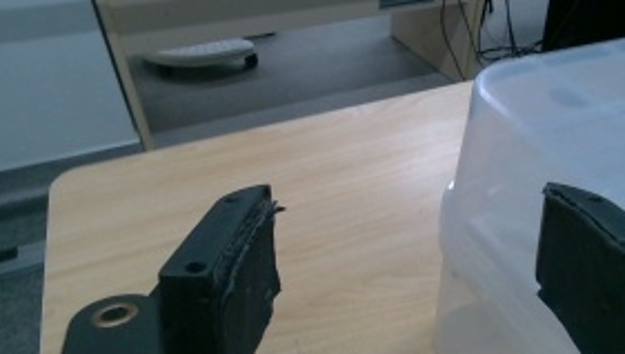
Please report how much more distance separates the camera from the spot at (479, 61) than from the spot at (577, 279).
1.73m

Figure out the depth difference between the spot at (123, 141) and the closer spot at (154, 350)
1.41m

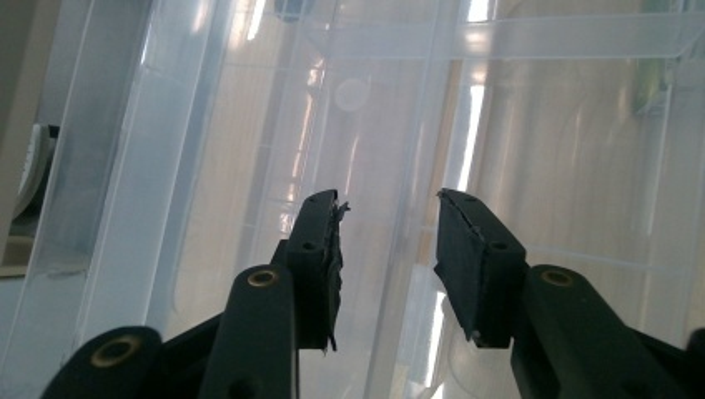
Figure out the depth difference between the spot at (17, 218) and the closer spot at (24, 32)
0.46m

